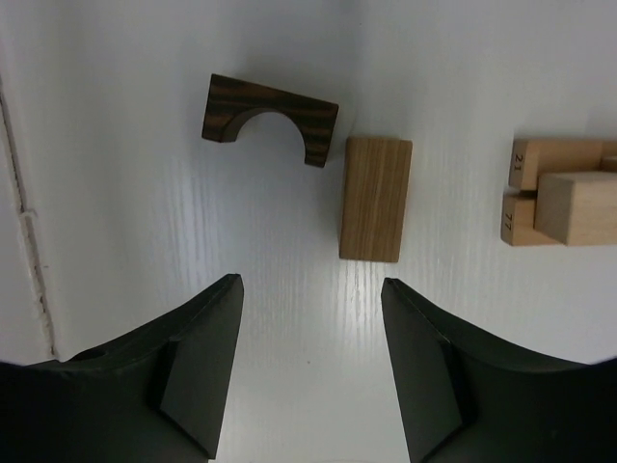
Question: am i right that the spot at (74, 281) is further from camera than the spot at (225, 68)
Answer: Yes.

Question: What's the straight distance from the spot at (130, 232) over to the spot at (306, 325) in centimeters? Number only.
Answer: 11.6

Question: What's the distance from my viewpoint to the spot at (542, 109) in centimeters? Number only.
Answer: 19.2

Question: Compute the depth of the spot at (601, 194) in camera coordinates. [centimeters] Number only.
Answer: 16.1

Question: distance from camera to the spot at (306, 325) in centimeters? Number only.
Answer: 22.8

